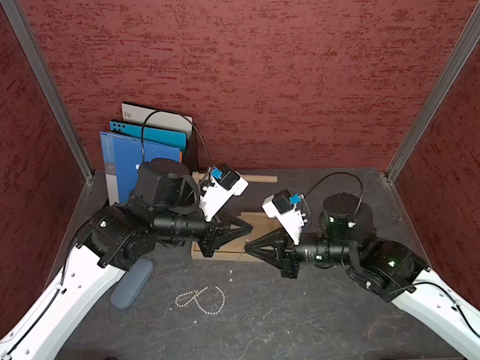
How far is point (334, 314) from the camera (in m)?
0.888
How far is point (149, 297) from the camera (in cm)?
91.9
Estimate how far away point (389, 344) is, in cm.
83.9
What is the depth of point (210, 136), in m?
1.135
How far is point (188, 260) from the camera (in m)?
0.995
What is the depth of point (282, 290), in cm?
93.4
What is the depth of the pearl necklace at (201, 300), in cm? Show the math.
Real span ≈ 14.5 cm
Opposite edges: (176, 300), (226, 300)
Span in the image = 226 − 176 = 50 px
Focal length ≈ 320 px
Distance = focal length × real span ÷ span in the image = 320 × 14.5 ÷ 50 = 92.8 cm
